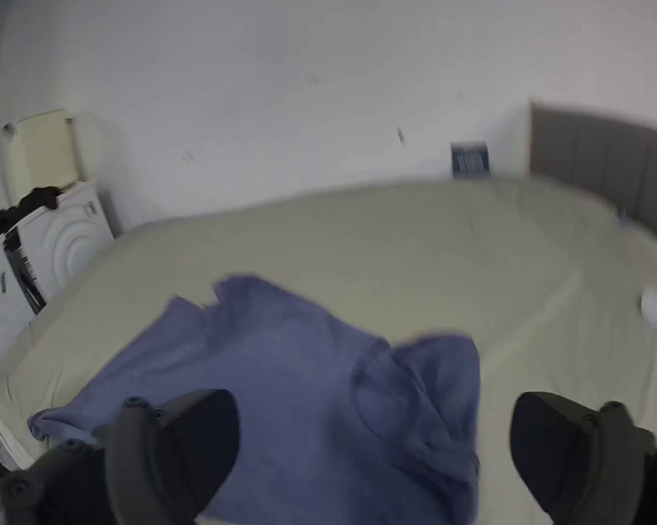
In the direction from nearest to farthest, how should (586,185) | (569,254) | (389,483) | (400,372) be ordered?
(389,483) → (400,372) → (569,254) → (586,185)

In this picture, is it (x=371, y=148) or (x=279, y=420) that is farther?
(x=371, y=148)

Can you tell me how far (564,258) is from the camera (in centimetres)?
41.0

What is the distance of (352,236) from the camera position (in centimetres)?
66.1

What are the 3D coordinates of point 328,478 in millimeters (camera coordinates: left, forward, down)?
(10, 224, 215)

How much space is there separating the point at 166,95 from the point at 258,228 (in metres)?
0.895

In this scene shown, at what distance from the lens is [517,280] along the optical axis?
404mm

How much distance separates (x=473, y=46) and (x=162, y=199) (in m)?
1.619

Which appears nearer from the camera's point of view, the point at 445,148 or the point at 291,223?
the point at 291,223

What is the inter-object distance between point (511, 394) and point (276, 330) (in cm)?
32.4

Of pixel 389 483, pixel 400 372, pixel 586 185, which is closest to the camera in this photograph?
pixel 389 483

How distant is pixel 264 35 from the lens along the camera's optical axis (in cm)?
87.8

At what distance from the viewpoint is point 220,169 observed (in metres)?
1.182

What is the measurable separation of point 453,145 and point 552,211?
0.600m

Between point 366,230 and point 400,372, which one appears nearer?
point 400,372

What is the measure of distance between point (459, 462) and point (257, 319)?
0.331m

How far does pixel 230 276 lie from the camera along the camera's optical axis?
571 mm

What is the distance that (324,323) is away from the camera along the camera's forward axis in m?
0.399

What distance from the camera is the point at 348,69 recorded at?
93.7cm

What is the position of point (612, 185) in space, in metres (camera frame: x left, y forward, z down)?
(-0.792, 0.472, -0.231)

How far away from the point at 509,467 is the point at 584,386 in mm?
147

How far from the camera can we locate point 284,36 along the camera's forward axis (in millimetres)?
878

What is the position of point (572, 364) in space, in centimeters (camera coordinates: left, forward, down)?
(-30.9, 24.4, 13.6)
